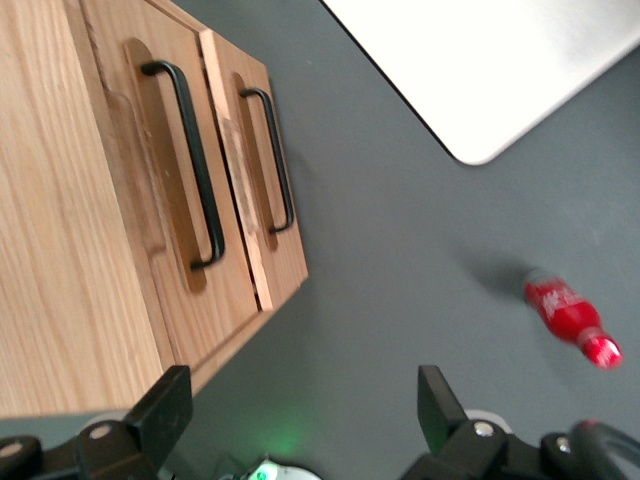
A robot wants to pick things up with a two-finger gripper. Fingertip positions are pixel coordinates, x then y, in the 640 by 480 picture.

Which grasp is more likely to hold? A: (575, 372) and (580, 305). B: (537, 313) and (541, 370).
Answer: A

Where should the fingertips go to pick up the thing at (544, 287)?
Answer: [[553, 353], [616, 310]]

